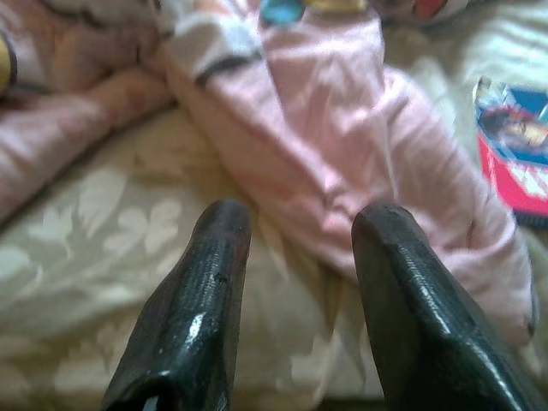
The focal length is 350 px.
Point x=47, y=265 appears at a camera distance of 0.223 m.
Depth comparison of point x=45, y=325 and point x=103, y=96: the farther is point x=103, y=96.
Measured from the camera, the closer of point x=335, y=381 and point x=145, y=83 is point x=335, y=381.
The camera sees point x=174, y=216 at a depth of 0.243 m.
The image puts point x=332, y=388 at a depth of 0.222 m.
